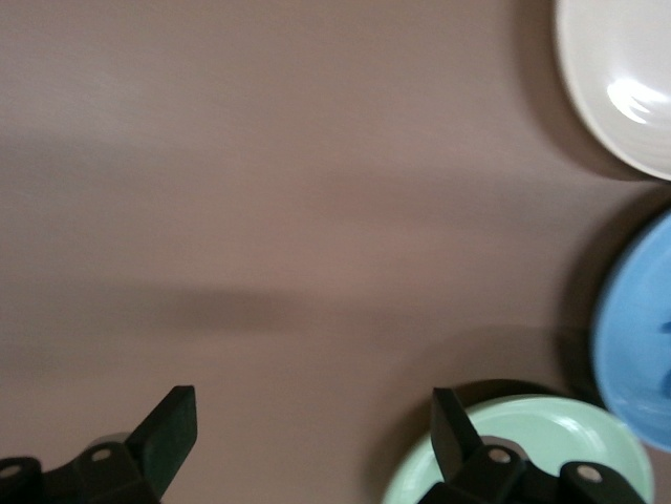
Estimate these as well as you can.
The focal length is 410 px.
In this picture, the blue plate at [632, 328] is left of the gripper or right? Right.
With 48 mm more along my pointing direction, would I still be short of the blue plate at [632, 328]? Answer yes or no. Yes.
